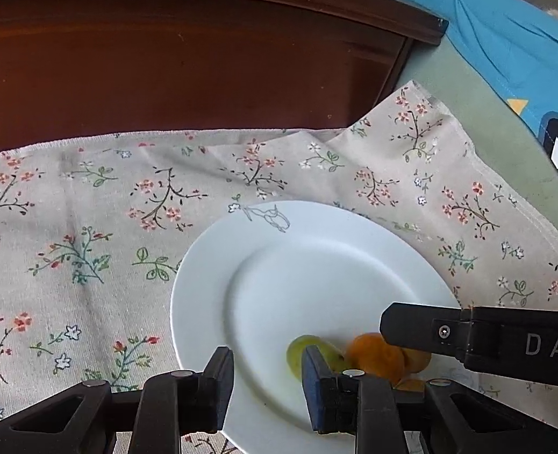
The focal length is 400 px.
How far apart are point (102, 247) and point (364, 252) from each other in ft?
0.609

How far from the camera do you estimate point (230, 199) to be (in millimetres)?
291

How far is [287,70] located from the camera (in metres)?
0.331

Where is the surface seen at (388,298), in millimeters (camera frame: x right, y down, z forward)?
(78, 50, 275)

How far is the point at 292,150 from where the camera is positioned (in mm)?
367

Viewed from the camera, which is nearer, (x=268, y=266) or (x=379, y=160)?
(x=268, y=266)

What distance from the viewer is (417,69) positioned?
0.376 metres

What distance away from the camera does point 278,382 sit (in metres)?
0.205

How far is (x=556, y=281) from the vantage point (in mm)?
260

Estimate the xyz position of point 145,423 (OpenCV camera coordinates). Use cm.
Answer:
(-2.8, 4.1, 7.4)

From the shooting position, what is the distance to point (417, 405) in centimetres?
9.0

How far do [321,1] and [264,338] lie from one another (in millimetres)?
246

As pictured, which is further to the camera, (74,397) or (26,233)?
(26,233)

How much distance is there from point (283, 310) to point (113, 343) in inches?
4.04

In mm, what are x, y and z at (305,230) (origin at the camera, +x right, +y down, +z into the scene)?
(19, 2, 290)

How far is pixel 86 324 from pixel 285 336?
4.49 inches

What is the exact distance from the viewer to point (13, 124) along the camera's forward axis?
0.826 feet

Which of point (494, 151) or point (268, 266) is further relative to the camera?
point (494, 151)

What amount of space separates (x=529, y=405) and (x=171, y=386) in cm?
28.1

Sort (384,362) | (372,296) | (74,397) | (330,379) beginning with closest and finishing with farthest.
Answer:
(74,397) < (330,379) < (384,362) < (372,296)

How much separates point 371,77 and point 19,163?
0.323 meters

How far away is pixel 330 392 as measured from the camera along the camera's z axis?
104mm

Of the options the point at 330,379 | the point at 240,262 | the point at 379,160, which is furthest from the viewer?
the point at 379,160
